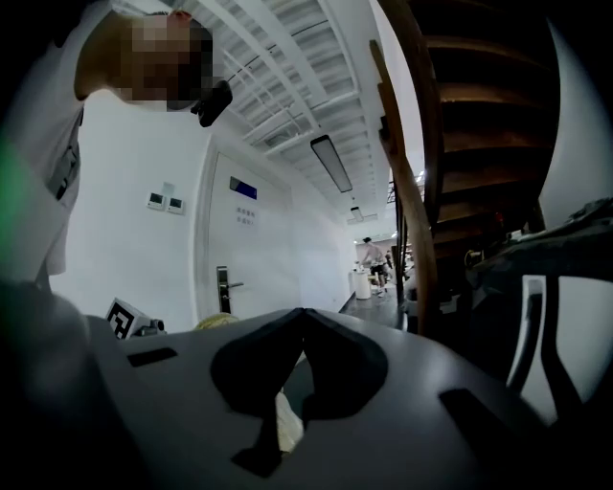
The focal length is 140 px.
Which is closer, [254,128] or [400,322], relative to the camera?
[254,128]

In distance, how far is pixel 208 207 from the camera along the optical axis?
31.97 inches

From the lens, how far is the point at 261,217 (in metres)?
1.263

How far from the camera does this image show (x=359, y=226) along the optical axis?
15.025 ft

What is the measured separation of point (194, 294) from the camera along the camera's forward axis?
2.160ft

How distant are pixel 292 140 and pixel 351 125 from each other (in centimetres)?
71.3

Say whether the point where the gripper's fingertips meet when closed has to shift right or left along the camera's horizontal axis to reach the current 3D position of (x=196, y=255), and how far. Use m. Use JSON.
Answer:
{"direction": "left", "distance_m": 0.617}

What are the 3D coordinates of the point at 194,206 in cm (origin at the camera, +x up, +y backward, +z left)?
(20.9, -72.2, 66.4)

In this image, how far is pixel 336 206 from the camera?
11.673 ft

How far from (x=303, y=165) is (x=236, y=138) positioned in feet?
3.602

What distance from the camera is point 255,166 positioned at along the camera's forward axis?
123.7cm

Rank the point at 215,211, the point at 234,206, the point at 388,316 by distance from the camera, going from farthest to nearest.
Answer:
the point at 388,316, the point at 234,206, the point at 215,211

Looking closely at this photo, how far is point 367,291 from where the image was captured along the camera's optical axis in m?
3.451

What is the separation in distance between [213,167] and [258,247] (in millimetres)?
697

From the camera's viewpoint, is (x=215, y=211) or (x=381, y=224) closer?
(x=215, y=211)

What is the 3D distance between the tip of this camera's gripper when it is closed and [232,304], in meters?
0.967

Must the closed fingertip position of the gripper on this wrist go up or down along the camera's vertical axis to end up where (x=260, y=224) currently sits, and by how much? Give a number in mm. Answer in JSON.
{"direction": "up", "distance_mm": 203}

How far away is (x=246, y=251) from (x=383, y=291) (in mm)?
3777

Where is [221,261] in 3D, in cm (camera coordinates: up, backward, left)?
(-13.1, -85.7, 55.3)

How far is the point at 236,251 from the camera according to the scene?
0.970m

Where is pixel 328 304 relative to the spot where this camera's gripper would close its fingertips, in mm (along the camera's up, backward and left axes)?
(-963, -2095, -341)

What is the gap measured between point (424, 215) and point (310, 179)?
186.1 centimetres

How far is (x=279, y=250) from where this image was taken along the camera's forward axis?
4.609 feet

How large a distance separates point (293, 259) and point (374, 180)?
2058mm

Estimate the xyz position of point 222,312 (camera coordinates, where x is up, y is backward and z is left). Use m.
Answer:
(-0.446, -0.783, 0.529)

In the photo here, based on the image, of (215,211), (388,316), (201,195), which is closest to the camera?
(201,195)
